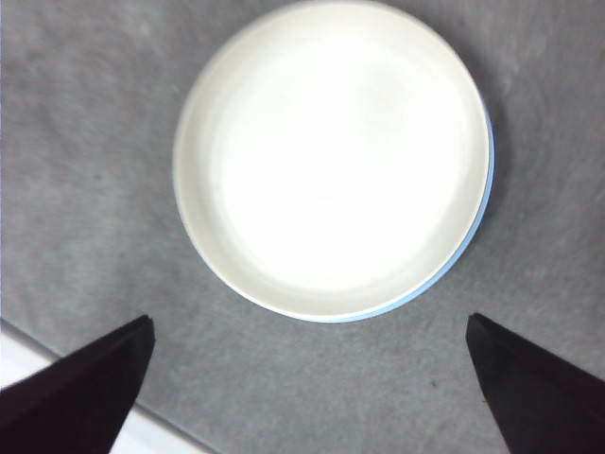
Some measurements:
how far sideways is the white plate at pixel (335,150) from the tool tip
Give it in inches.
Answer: 0.7 inches to the right
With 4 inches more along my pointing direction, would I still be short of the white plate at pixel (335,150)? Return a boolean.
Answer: true
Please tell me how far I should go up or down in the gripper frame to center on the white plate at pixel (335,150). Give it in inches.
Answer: 0.5 inches up
